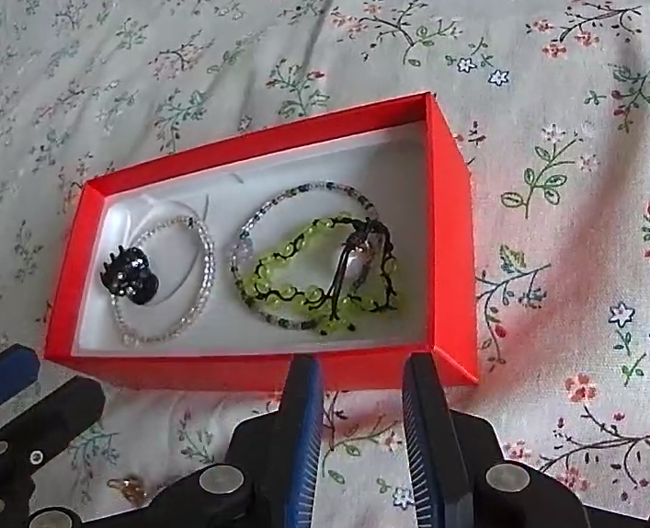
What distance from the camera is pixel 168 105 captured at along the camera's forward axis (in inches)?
13.25

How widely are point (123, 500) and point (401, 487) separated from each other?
14.4cm

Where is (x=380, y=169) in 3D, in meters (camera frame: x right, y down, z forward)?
(0.020, -0.035, 0.208)

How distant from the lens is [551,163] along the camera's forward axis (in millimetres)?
222

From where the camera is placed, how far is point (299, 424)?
0.096 m

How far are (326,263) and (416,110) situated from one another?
0.064 metres

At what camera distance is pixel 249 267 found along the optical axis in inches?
8.75

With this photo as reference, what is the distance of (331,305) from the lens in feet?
0.623

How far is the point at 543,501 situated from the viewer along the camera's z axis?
0.073 metres

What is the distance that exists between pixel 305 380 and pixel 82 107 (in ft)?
1.176

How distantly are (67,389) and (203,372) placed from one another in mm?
52

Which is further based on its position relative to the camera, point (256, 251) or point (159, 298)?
point (159, 298)

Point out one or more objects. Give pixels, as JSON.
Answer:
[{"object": "red box", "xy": [453, 243]}, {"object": "green bead bracelet", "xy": [324, 270]}]

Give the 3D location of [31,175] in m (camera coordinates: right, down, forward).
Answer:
(-0.219, -0.062, 0.378)

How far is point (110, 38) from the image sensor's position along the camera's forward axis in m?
0.430

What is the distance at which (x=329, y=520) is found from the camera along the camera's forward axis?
20.7 centimetres

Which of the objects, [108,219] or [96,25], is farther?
[96,25]

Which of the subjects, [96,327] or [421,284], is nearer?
[421,284]
